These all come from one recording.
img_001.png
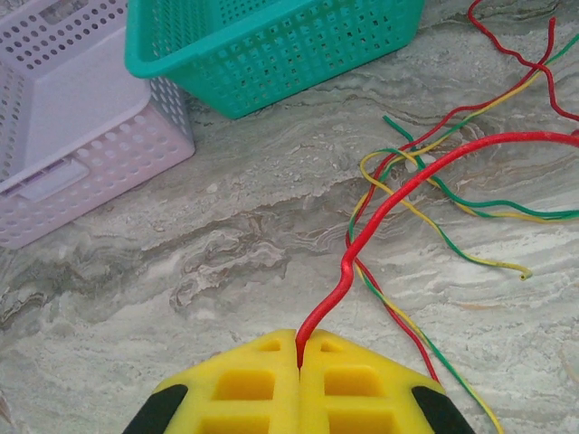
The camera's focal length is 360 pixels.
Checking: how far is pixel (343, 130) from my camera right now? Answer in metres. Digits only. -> 0.305
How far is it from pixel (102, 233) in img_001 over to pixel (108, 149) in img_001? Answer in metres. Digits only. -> 0.092
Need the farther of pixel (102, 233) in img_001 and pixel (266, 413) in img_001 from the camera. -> pixel (102, 233) in img_001
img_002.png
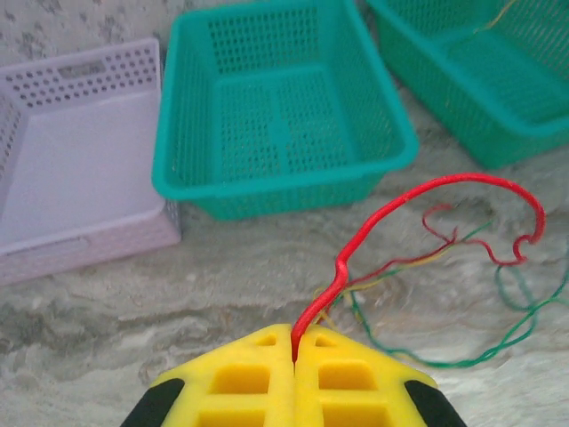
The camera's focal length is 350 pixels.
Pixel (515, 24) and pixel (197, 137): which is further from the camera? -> pixel (515, 24)
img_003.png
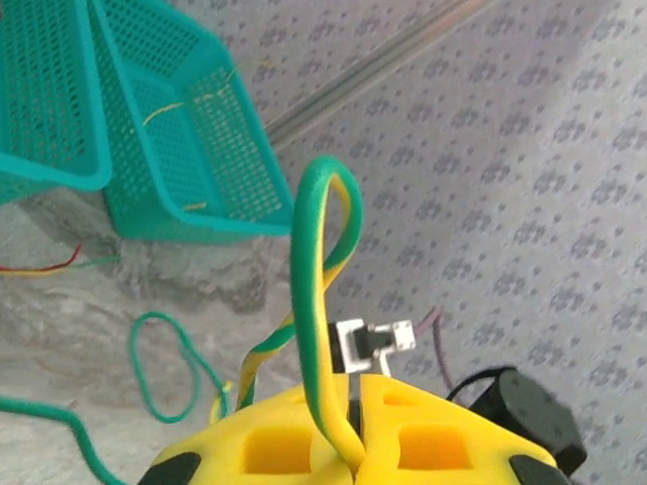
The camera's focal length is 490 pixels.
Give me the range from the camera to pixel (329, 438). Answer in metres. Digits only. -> 0.063
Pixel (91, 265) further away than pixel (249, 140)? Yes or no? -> no
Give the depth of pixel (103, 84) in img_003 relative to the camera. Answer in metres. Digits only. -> 0.513
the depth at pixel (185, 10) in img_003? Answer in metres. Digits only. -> 0.698
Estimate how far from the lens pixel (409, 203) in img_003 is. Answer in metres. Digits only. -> 0.870
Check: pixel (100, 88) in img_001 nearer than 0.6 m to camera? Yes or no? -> yes
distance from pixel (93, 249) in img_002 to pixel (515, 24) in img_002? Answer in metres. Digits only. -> 0.692
